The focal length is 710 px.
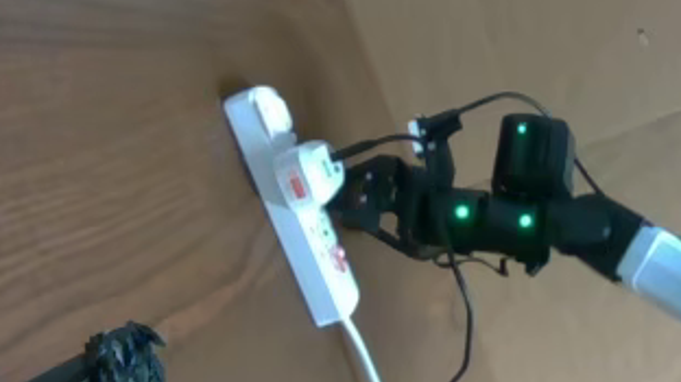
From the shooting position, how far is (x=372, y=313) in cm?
73.3

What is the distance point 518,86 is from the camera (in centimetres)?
93.4

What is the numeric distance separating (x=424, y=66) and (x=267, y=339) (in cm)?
53.7

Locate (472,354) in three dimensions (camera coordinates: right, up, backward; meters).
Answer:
(0.185, -0.227, -0.989)

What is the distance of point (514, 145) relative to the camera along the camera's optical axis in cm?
62.1

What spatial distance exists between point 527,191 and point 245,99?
0.819 feet

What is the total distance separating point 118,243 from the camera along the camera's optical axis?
447mm

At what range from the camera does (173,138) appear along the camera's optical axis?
0.528 m

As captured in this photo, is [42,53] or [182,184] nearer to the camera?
[42,53]

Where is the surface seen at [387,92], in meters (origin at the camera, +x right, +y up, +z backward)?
(0.068, 0.139, -1.004)

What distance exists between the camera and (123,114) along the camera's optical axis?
0.488 m

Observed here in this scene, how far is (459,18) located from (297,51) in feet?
0.891

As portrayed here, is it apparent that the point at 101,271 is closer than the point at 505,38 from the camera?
Yes

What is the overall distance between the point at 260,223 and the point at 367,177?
102 millimetres

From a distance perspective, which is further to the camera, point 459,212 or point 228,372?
point 459,212

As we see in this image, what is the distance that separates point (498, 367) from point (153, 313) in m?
0.700

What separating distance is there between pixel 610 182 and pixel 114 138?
0.669m

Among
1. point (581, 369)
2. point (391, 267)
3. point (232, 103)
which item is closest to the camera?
point (232, 103)

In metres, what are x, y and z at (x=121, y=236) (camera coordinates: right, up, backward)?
(-0.124, -0.025, -0.451)

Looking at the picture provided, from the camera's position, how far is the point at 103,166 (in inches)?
17.96

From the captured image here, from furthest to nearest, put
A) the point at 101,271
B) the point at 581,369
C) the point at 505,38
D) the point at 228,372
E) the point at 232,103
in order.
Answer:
the point at 581,369
the point at 505,38
the point at 232,103
the point at 228,372
the point at 101,271

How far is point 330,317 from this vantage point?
61.5 cm

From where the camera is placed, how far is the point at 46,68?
440 mm
